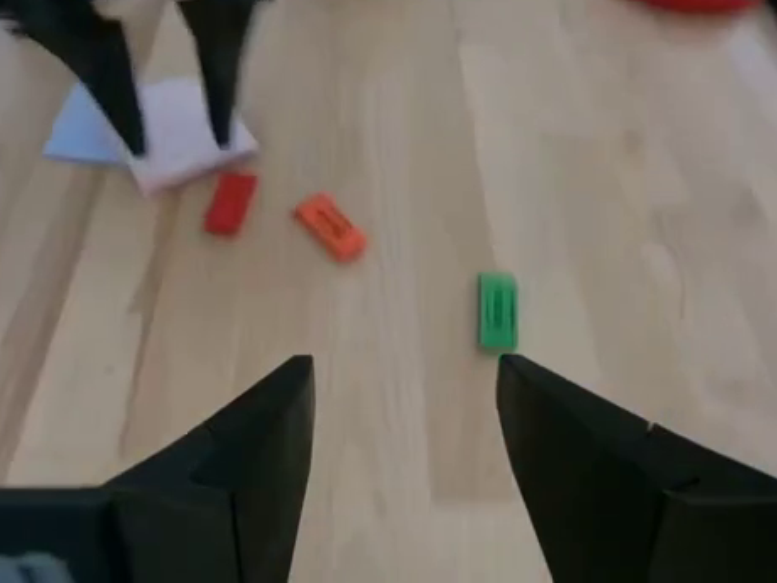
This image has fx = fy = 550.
1. side-to-side offset of the red eraser at (x=227, y=210) from fingertips
I need it in meters. Positive means left.
+0.085
